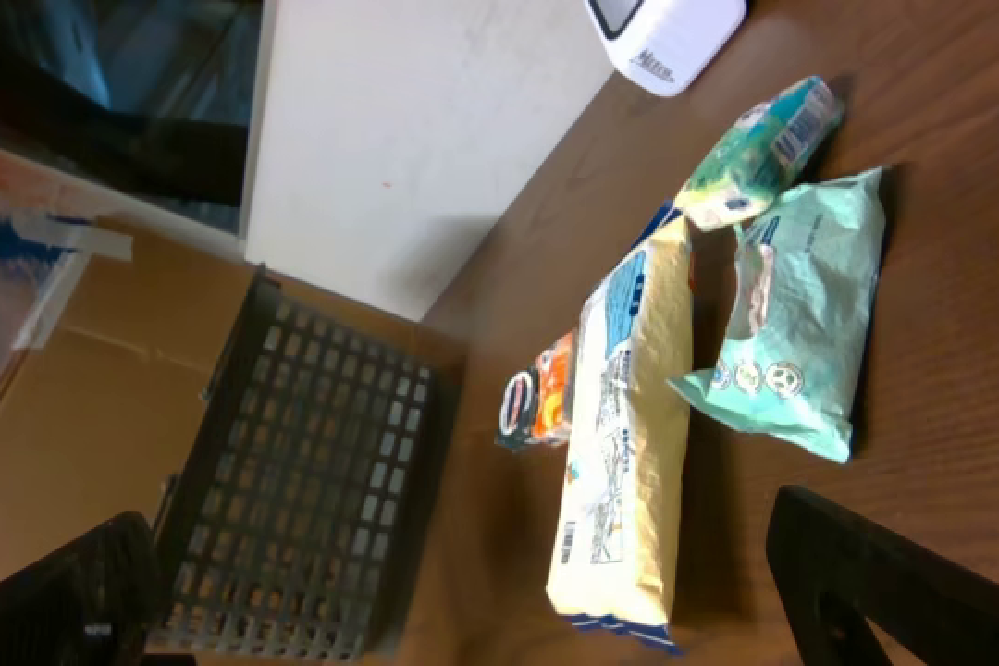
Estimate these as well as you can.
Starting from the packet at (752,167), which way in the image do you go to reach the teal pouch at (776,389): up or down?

Down

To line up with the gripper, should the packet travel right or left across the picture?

Left

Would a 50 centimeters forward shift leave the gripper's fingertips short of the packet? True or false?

False

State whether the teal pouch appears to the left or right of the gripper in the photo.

Right

